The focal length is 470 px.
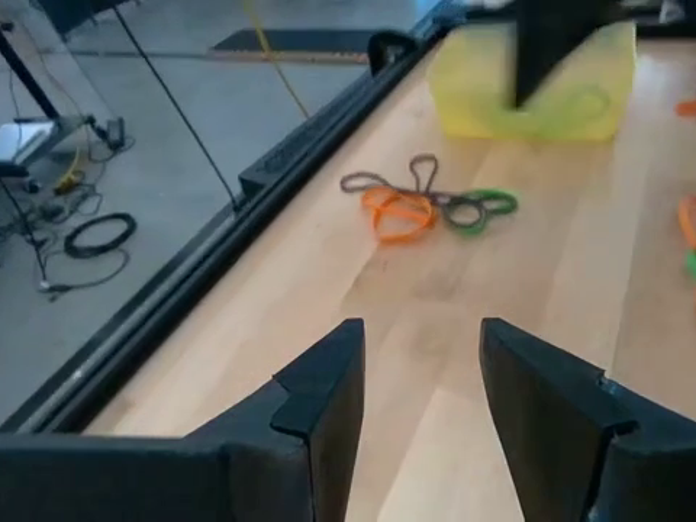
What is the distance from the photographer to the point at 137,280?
1828mm

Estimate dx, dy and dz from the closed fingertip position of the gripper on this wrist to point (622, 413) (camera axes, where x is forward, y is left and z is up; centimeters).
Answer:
(-4.8, -1.9, -0.1)

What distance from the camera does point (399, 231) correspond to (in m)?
0.40

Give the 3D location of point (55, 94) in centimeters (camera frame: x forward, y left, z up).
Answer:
(292.4, 174.1, 99.3)

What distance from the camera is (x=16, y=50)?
2.64 metres

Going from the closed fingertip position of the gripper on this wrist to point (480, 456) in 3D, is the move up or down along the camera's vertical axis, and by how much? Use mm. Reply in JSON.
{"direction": "down", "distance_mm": 88}

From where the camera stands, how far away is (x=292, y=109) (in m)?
2.57

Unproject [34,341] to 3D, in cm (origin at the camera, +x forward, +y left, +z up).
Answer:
(171.1, 109.6, -28.2)

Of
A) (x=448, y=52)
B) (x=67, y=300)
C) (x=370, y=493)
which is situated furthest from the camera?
(x=67, y=300)

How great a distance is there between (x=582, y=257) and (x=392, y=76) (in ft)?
1.19

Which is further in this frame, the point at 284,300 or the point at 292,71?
the point at 292,71

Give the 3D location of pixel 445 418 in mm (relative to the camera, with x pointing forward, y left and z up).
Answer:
(273, -58, -93)

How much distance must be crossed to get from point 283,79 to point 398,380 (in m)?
2.82

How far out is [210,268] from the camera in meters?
0.40

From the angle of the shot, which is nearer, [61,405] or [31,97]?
[61,405]

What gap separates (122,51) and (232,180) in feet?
8.36

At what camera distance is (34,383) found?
1.57 meters

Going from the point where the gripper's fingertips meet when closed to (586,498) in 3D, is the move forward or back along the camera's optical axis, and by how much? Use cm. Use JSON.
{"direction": "back", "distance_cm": 4.8}

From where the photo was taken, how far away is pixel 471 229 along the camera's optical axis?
0.38 metres

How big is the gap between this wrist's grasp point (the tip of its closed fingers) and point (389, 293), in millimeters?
245

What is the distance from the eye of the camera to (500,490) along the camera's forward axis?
0.24 metres

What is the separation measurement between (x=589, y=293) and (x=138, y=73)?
12.697 feet

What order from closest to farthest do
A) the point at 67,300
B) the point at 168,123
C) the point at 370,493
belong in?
1. the point at 370,493
2. the point at 67,300
3. the point at 168,123

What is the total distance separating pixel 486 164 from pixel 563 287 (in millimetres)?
166

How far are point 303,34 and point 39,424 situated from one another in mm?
3507

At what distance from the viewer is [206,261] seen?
401 mm

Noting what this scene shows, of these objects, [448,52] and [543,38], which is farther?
[448,52]
